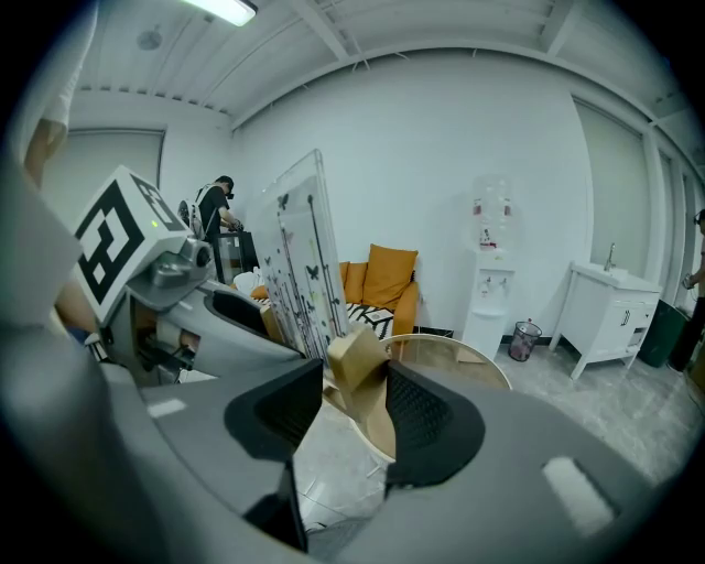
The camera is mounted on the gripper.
the spot at pixel (396, 301) depth value: 1.170m
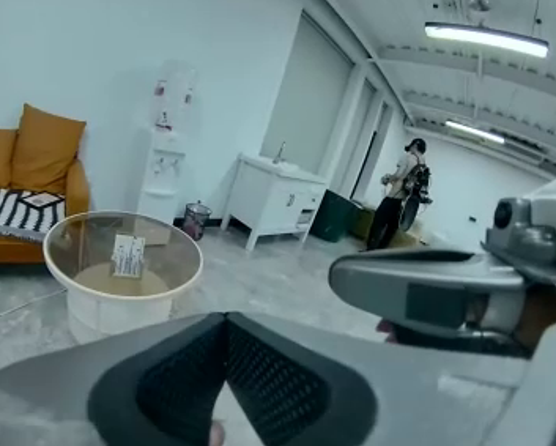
the spot at pixel (49, 308) depth value: 0.724m
